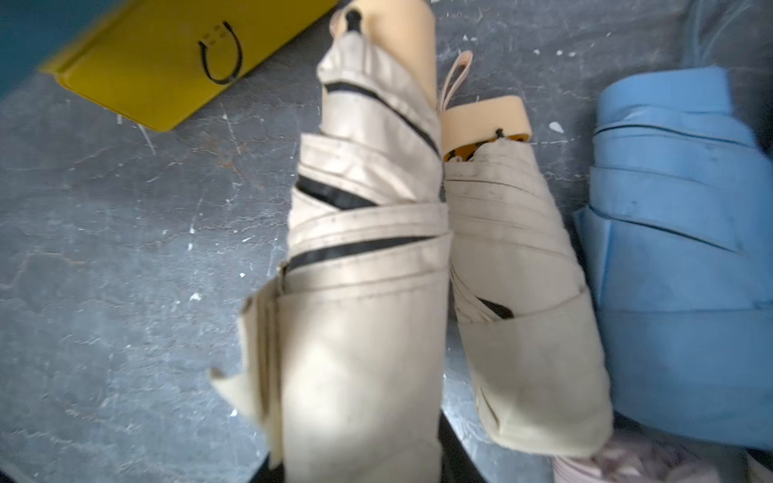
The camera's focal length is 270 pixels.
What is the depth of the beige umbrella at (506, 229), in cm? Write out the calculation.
Physical span ≈ 21.9 cm
Opposite edges: (468, 52), (556, 454)
Apparent span = √((556 − 468)² + (454 − 52)²) = 412 px
Depth = focal length × physical span ÷ apparent span = 270 × 21.9 ÷ 412 = 14.4 cm
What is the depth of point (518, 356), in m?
0.130
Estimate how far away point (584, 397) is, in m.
0.126
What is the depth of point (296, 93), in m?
0.215
